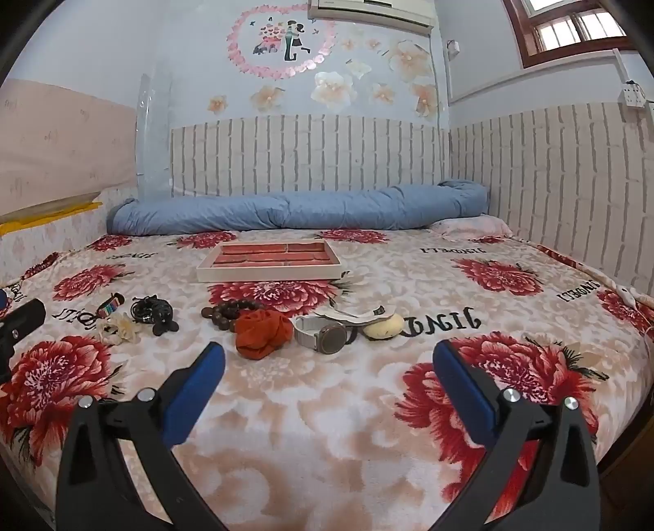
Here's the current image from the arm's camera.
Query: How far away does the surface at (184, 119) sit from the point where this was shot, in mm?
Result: 1198 mm
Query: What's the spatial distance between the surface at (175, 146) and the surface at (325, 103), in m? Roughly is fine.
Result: 0.98 m
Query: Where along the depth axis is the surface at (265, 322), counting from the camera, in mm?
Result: 281 mm
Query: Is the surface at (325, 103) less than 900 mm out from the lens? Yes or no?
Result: no
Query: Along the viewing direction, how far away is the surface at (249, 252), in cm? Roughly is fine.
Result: 74 cm
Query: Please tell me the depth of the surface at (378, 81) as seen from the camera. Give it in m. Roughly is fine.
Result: 1.25 m
